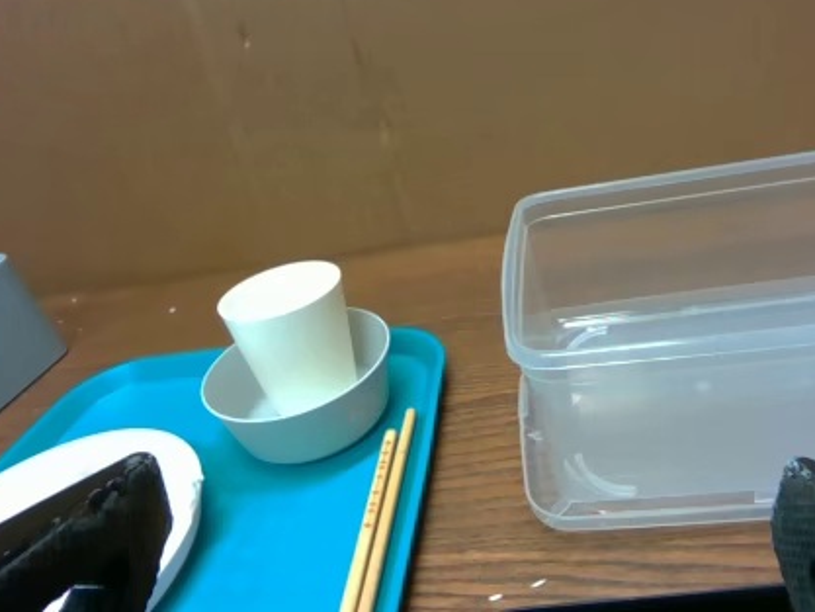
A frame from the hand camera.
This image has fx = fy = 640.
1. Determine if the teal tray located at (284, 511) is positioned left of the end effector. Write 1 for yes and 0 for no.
1
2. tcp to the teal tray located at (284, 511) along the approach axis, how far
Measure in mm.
187 mm from the fingertips.
